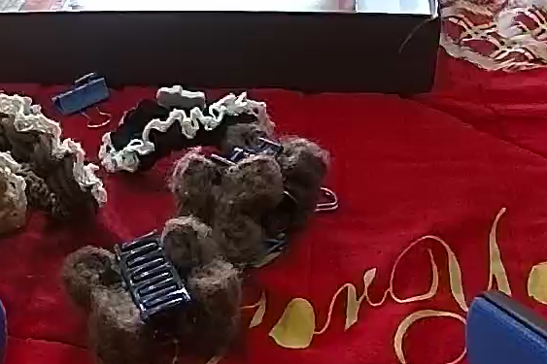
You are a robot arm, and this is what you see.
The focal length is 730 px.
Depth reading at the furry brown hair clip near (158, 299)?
It's roughly 0.217 m from the lens.
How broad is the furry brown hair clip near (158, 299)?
Just about 0.049 m.
